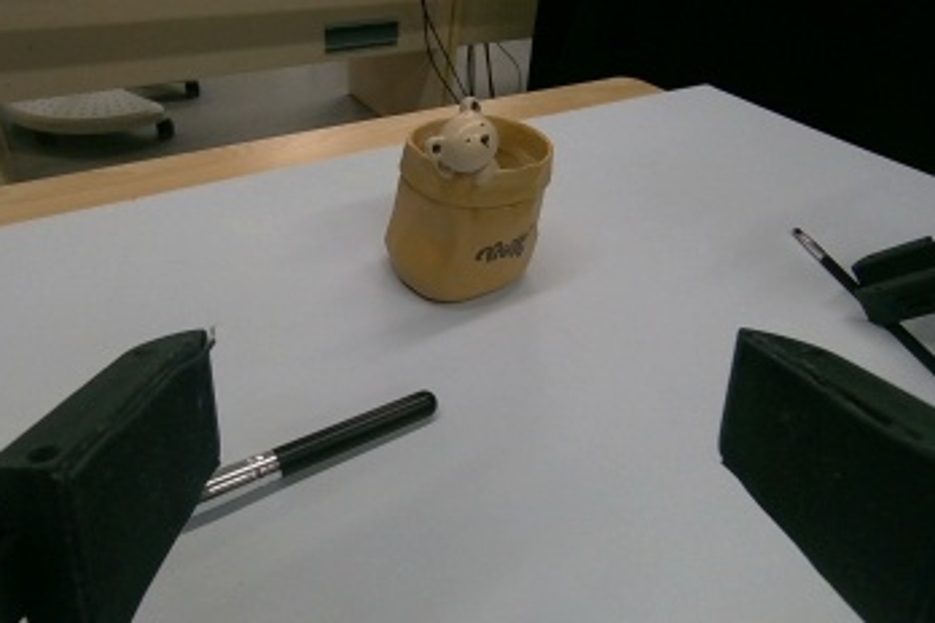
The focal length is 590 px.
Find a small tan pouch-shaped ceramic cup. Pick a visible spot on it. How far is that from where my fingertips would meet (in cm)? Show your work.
Where the fingertips would meet: at (459, 361), depth ≈ 11.4 cm
Small tan pouch-shaped ceramic cup: at (460, 234), depth ≈ 29.0 cm
Ahead = object depth − fingertip depth = 29.0 − 11.4 = 17.6 cm
Right of the fingertips ≈ 1.6 cm
Down from the fingertips ≈ -5.1 cm
Total distance = √(ahead² + right² + down²) = √(17.6² + 1.6² + (-5.1)²) = 18.4 cm
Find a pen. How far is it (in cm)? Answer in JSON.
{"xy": [896, 328], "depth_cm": 32.1}
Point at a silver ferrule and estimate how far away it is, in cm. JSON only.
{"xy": [243, 476], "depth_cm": 21.9}
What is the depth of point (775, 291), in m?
0.35
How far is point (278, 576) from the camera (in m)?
0.20
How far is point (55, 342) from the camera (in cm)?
27.9
